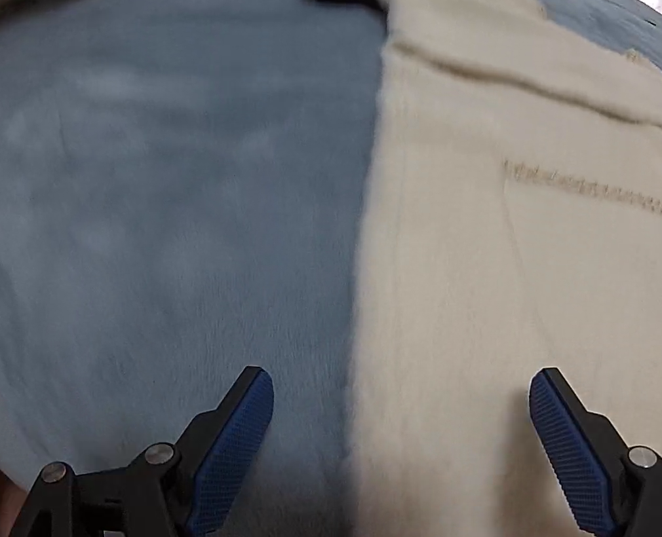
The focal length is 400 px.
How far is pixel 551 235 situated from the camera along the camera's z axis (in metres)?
0.174

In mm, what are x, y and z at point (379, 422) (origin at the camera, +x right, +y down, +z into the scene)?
(14, 47, 117)

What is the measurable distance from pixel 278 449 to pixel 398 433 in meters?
0.038

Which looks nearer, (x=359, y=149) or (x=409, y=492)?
(x=409, y=492)

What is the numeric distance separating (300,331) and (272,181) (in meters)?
0.088

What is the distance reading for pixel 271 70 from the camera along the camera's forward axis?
0.280m

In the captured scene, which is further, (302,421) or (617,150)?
(617,150)

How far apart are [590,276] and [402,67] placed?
209mm

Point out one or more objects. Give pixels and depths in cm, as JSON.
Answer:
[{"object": "cream knitted cardigan", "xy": [563, 232], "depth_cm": 17.6}, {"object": "blue bed", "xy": [137, 192], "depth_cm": 18.9}]

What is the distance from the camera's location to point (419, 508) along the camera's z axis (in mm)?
100

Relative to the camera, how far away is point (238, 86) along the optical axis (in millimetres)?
263

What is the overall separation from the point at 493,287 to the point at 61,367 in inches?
6.82

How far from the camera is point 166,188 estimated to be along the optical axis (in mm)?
193

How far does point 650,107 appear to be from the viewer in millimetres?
299

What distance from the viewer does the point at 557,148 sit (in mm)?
231

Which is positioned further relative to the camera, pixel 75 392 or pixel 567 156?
pixel 567 156

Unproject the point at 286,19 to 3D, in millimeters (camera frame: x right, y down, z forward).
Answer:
(-56, -255, 360)

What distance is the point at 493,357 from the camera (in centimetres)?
13.0
